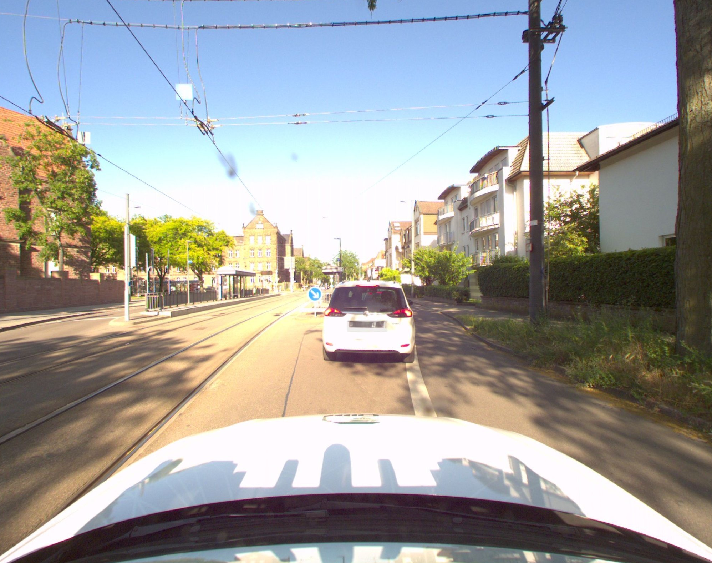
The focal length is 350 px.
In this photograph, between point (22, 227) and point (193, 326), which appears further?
point (22, 227)

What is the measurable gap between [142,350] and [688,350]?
10.4 meters

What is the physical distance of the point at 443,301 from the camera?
85.4ft

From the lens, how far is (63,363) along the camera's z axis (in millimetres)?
7229

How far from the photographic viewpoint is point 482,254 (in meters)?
28.9

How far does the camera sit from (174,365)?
6796 millimetres

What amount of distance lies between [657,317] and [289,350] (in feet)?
22.8

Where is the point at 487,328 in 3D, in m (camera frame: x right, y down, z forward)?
(3.88, 1.38, 10.35)

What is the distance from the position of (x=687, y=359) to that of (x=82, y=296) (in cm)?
3426

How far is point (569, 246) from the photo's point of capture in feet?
55.4

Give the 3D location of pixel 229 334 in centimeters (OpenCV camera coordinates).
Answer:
(-400, 166, 1084)

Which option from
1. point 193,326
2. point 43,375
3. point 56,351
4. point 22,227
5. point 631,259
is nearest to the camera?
point 43,375

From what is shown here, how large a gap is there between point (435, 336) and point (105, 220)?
6260cm

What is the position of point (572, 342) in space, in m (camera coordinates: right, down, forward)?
(3.86, 1.08, 6.28)

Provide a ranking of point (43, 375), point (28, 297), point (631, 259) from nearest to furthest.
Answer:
point (43, 375) < point (631, 259) < point (28, 297)

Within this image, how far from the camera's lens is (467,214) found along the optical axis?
3334 centimetres

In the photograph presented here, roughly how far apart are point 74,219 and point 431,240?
41.3 m

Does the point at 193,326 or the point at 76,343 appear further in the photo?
the point at 193,326

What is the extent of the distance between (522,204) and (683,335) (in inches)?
838

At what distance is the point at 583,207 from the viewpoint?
19635 mm

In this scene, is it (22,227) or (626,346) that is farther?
(22,227)

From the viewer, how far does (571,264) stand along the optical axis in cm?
1200

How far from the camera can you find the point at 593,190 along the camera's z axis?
1953 cm
